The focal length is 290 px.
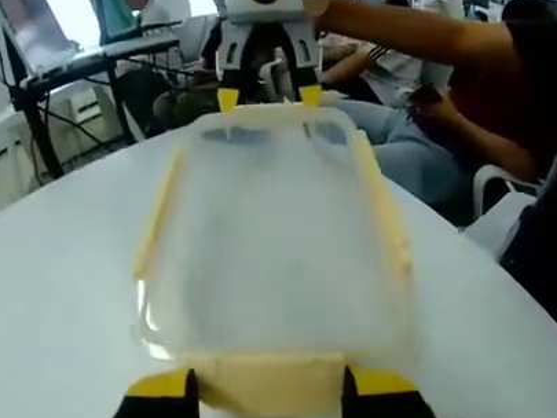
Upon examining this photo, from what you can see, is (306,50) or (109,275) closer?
(109,275)

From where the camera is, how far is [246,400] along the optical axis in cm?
9.8

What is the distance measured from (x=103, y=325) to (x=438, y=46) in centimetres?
53.0

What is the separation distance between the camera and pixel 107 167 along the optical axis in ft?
1.117

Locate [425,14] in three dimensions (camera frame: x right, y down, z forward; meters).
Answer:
(0.227, -0.303, 0.328)

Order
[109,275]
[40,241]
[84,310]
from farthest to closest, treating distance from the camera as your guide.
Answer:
[40,241] → [109,275] → [84,310]

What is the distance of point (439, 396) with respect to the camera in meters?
0.123

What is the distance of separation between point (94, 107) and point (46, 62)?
141.48 inches

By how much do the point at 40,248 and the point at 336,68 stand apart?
1284 millimetres

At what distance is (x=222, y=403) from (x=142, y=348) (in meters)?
0.087

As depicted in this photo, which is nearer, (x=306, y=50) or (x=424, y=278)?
(x=424, y=278)

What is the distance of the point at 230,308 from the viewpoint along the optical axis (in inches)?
6.07

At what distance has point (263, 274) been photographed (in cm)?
16.9

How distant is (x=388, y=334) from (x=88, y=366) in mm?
198

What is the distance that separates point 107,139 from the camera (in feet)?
7.356

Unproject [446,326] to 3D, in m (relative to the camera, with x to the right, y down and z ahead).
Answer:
(0.114, 0.076, 0.159)

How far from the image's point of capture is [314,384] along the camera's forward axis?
0.327 ft

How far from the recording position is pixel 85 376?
0.442ft

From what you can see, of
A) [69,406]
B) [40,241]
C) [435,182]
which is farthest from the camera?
[435,182]

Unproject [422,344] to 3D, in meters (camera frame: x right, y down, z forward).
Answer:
(0.092, 0.083, 0.151)

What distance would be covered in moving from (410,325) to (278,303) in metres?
0.089

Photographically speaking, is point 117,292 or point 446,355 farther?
point 117,292

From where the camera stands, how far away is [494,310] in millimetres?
162
